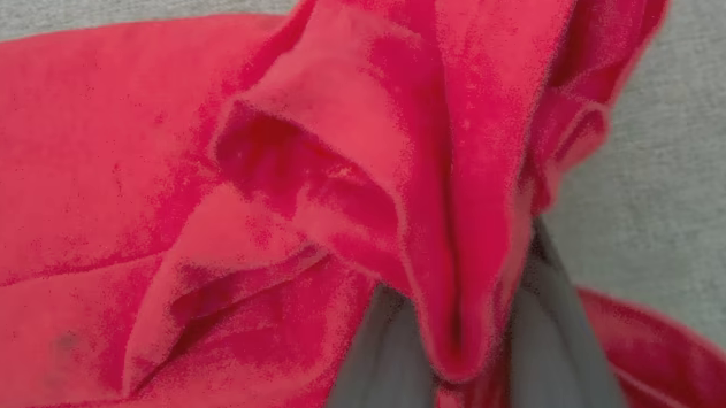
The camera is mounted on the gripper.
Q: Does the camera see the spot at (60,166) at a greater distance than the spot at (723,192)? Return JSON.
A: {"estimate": true}
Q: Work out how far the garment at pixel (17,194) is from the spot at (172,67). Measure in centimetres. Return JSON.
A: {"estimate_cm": 5.1}
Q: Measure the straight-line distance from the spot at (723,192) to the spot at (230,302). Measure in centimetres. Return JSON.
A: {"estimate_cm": 11.7}
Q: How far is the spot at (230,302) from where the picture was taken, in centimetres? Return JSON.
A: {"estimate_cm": 13.7}
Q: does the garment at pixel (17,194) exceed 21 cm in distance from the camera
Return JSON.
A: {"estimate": false}
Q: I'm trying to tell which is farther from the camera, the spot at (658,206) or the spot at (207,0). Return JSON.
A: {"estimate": "spot at (207,0)"}
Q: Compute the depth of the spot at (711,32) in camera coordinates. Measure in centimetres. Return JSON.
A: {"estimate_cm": 12.4}
